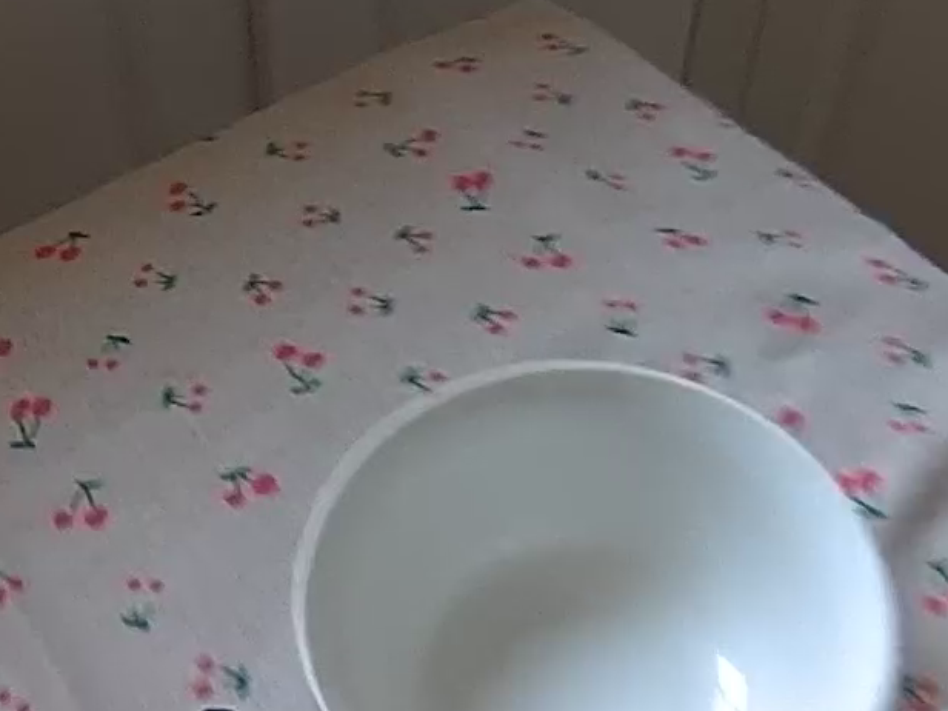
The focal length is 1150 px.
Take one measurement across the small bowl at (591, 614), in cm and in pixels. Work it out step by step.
Actual size ≈ 10.9 cm
Opposite edges: (296, 625), (894, 625)
Apparent size = 894 - 296 = 598 px
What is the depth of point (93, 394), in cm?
28.7
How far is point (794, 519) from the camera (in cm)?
23.0
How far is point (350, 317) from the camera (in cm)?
31.2
